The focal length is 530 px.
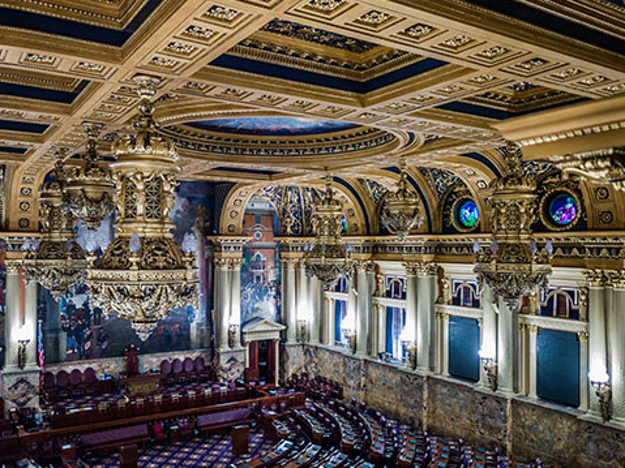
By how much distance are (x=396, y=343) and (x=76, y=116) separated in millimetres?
16681

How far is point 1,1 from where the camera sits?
236 inches

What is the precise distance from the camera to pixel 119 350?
22.5 metres

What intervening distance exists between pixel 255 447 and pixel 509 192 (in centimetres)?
1346

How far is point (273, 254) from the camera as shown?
27028mm

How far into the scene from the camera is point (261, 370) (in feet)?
86.1

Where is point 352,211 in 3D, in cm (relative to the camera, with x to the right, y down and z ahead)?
(177, -98, 2375)

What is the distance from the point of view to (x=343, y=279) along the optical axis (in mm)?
26006

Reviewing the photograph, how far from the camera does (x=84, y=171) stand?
25.8 feet

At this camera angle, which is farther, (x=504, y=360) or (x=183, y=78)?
(x=504, y=360)

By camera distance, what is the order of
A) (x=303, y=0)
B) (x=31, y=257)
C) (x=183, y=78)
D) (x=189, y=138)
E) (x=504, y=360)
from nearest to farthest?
1. (x=303, y=0)
2. (x=183, y=78)
3. (x=31, y=257)
4. (x=189, y=138)
5. (x=504, y=360)

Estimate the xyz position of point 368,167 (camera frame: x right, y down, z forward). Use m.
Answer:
(1.79, -2.14, 17.34)

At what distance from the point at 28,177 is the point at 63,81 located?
9471mm

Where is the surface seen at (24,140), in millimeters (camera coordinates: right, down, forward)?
(-6839, -2231, 12372)

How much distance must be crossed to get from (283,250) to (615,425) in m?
16.1

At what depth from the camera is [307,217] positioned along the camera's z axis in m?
26.8

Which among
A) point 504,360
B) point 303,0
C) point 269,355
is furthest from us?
point 269,355

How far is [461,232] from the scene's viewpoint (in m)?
19.5

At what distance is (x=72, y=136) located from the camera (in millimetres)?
11668

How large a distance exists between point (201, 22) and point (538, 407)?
1601 cm

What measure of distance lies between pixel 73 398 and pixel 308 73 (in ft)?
58.3

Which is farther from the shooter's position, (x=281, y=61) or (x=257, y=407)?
(x=257, y=407)

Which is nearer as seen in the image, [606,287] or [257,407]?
[606,287]
